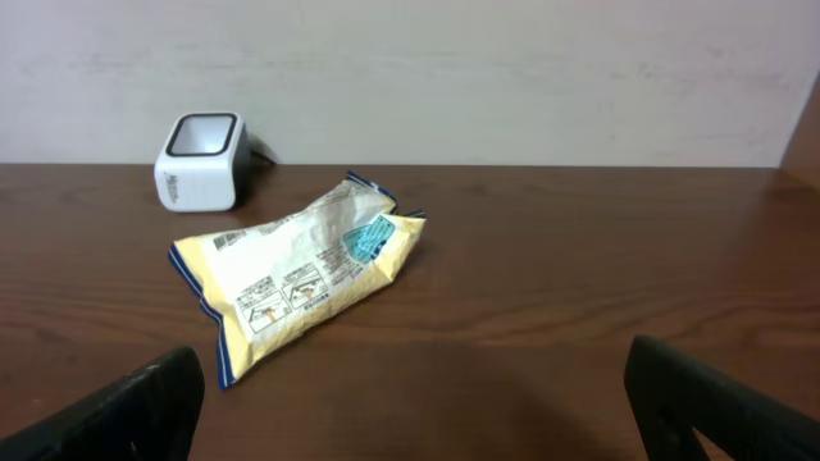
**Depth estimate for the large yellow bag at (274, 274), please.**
About 317 millimetres

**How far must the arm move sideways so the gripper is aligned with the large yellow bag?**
102 millimetres left

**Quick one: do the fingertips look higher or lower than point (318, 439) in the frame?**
Higher

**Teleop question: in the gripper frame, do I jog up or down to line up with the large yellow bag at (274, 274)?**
Down

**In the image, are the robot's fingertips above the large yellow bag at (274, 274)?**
No

